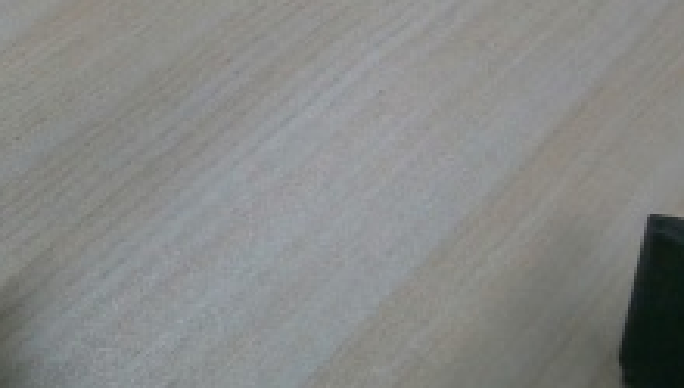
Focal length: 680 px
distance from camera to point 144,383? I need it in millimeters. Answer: 94 mm from the camera.
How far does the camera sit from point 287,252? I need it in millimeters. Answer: That's 106 mm.
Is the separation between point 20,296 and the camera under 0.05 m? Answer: No.
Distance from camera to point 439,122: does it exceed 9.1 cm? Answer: Yes.
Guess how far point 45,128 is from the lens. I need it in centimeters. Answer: 11.0 cm or so.
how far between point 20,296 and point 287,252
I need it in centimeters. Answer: The distance is about 4.2 cm.
